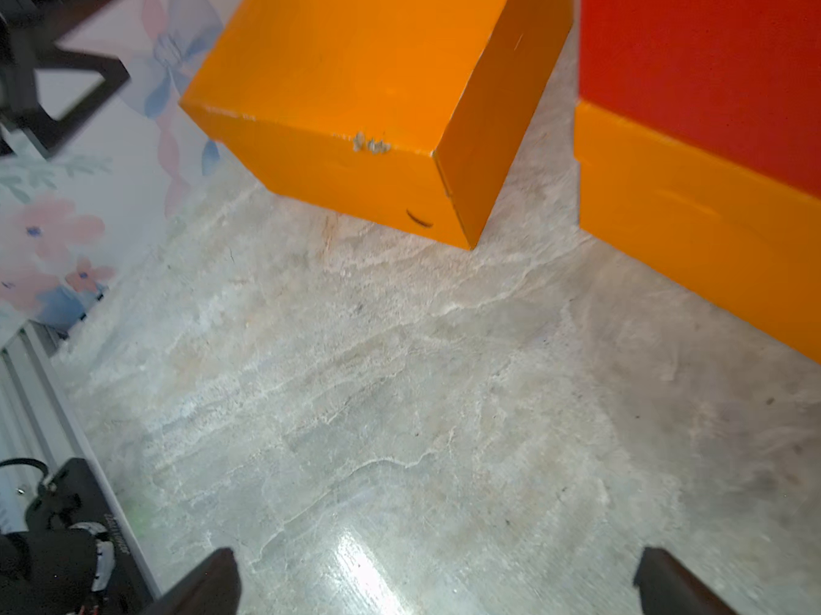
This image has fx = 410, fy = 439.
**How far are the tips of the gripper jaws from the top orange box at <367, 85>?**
About 0.313 m straight-line.

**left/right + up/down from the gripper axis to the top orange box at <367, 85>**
The gripper should go 0.063 m left and 0.108 m up.

